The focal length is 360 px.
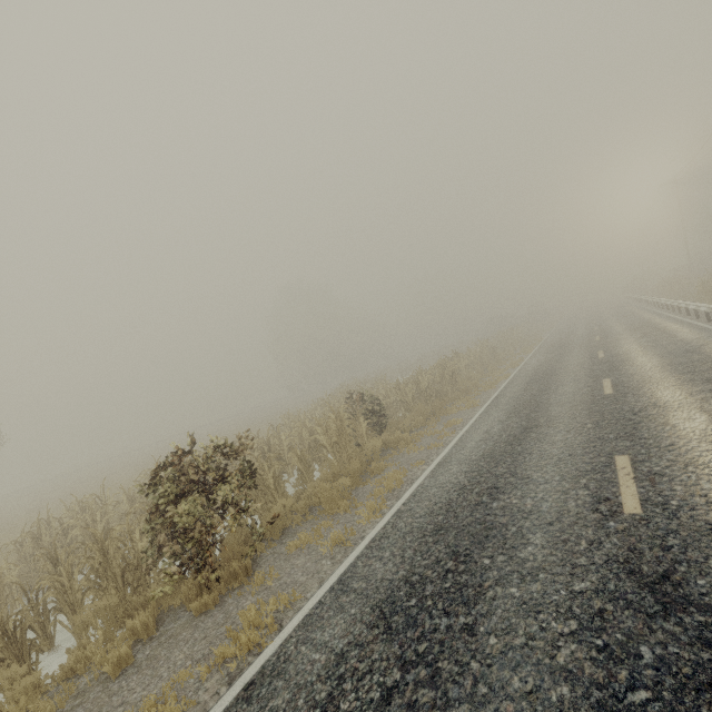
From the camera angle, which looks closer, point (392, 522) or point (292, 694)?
point (292, 694)

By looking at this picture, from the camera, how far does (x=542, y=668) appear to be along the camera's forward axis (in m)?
2.76

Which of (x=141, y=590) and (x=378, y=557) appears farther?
(x=141, y=590)

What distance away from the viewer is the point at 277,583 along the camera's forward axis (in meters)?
5.66

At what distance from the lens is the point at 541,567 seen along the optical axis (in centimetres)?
381

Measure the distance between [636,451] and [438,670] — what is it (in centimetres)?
473

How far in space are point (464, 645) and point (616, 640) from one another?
120 cm

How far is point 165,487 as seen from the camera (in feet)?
19.1

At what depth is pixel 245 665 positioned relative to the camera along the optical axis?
3969 mm

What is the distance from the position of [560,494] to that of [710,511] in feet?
5.19

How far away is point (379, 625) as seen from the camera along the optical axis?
3.78m

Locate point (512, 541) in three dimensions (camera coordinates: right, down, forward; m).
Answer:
(1.94, 2.30, 4.42)

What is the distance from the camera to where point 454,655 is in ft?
10.2

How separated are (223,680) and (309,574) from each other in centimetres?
179

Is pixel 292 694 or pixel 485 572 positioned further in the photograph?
pixel 485 572

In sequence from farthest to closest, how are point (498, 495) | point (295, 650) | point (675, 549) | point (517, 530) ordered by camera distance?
point (498, 495)
point (517, 530)
point (295, 650)
point (675, 549)

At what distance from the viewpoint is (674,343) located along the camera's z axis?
12.6 meters

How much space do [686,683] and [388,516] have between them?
440 centimetres

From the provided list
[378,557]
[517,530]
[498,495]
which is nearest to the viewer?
[517,530]

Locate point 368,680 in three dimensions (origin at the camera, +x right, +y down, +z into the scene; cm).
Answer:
(11, 289, 317)

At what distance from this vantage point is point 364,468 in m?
10.1
